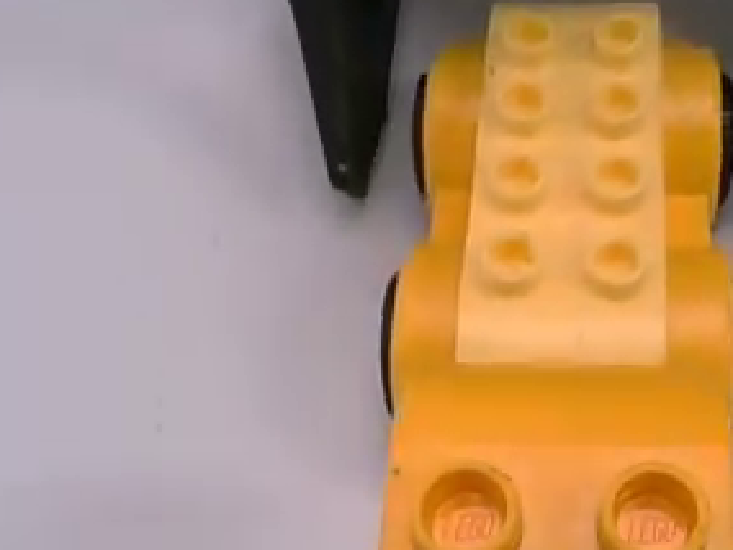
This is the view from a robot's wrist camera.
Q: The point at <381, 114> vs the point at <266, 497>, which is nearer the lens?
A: point at <266, 497>
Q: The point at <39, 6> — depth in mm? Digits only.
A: 267
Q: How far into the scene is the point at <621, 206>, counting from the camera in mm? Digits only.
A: 156
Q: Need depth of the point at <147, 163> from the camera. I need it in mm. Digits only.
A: 233
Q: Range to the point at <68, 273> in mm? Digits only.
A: 220
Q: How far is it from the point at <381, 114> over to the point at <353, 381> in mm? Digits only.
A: 61
